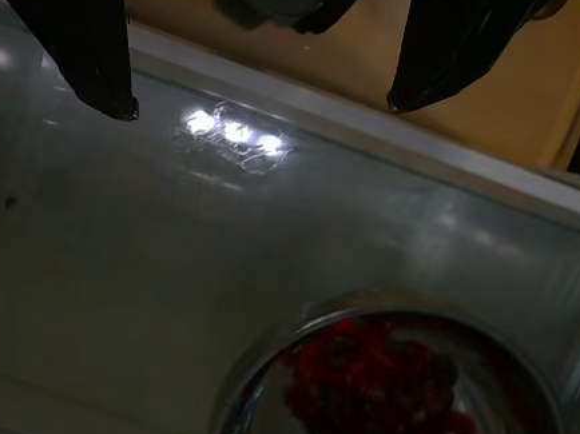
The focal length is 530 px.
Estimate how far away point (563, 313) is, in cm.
34.8
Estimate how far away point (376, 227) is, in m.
0.354
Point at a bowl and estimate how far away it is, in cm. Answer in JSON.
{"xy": [388, 402], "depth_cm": 30.9}
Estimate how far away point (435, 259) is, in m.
0.354
